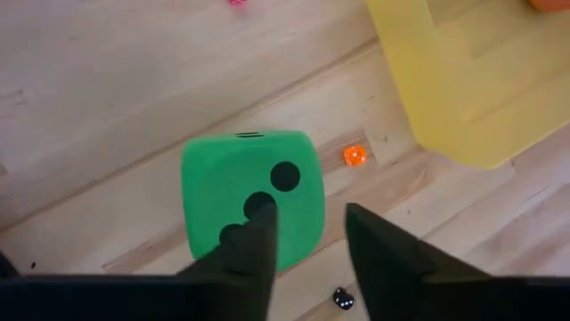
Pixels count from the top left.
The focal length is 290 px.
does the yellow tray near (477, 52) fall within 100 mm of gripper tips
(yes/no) No
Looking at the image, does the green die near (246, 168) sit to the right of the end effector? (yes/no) No
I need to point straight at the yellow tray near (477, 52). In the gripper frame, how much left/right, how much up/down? 17.0 cm to the right, 6.2 cm up
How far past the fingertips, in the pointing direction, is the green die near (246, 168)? Approximately 4.5 cm
